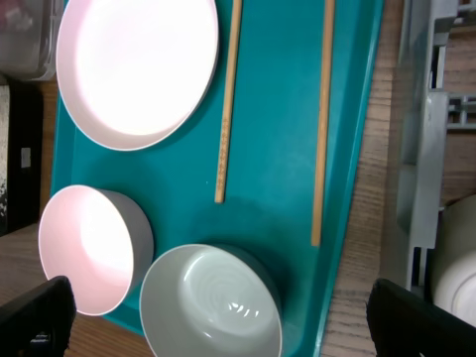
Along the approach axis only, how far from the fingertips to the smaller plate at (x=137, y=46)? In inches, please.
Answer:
10.2 in
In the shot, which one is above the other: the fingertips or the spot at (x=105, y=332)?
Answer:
the fingertips
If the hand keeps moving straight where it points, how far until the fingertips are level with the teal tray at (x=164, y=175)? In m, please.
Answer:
0.207 m
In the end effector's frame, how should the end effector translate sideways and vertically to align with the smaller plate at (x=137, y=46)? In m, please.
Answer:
0.080 m left and 0.058 m up
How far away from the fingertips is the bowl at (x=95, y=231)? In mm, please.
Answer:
282 mm
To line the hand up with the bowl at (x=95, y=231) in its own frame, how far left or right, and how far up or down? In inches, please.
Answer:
5.2 in left and 4.9 in down
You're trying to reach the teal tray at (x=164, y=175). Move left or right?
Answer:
left
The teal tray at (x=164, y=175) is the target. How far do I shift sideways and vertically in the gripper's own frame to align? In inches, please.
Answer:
2.1 in left and 2.1 in down
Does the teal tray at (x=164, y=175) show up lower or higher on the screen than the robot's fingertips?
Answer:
higher
